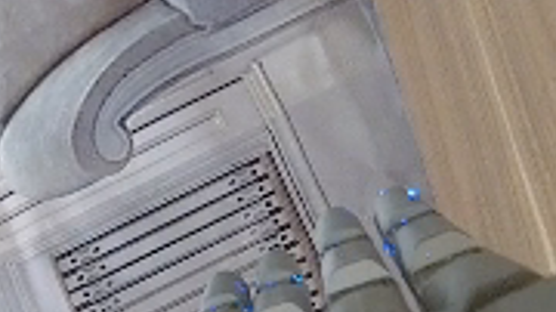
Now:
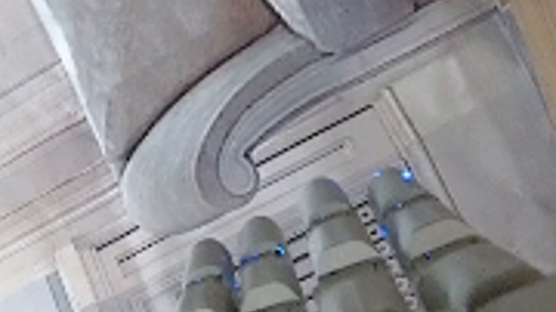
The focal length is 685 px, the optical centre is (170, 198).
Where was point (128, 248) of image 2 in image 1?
[5, 211]
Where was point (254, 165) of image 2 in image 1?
[128, 133]
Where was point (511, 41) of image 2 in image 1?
[370, 22]
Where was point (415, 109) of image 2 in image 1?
[281, 83]
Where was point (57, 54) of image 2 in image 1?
out of view
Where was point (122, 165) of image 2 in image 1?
out of view
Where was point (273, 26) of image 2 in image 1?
out of view
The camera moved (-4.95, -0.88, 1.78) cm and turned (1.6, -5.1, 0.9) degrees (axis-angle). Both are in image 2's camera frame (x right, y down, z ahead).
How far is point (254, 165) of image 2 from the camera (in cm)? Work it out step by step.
In image 1: (128, 133)
Lens distortion: small, but non-square pixels can throw off triangulation
Estimated depth ≈ 52.0 cm
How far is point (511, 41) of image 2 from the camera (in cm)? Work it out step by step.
In image 1: (370, 22)
Lens distortion: small, but non-square pixels can throw off triangulation
Estimated depth ≈ 49.6 cm
